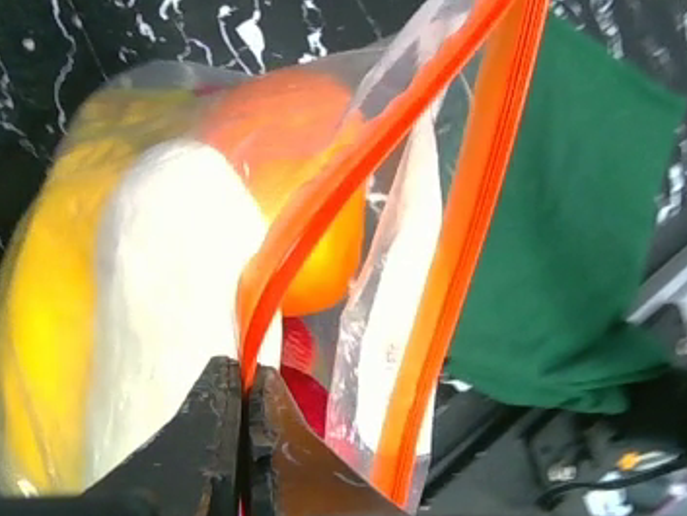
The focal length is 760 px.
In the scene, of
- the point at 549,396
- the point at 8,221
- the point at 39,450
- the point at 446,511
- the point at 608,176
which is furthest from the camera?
the point at 608,176

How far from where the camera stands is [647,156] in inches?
23.24

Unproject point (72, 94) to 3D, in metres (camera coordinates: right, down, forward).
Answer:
(-0.130, -0.078, 0.353)

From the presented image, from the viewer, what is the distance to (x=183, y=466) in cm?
8.7

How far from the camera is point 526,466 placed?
530 millimetres

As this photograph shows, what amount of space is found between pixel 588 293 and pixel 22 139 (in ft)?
1.265

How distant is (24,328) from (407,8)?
338 mm

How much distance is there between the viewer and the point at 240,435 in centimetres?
10.4

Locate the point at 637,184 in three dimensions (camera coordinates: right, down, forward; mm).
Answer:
(215, -54, 585)

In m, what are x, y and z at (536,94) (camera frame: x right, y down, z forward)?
(0.124, -0.106, 0.513)

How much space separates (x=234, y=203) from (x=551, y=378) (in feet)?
1.192

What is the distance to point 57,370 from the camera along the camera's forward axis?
22.0cm

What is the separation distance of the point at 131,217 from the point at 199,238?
0.020m

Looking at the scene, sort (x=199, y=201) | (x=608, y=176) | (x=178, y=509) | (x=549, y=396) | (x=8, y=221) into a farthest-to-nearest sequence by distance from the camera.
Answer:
(x=608, y=176), (x=549, y=396), (x=8, y=221), (x=199, y=201), (x=178, y=509)

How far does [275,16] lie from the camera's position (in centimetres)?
42.3

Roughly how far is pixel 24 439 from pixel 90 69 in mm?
195

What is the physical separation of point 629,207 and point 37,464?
18.58 inches

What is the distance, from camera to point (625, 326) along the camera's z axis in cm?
56.8

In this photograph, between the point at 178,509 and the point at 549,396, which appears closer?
the point at 178,509

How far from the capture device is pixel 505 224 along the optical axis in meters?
0.492

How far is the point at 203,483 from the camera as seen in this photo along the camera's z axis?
0.270 ft

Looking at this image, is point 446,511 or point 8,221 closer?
point 8,221

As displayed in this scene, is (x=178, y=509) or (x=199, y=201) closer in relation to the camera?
(x=178, y=509)
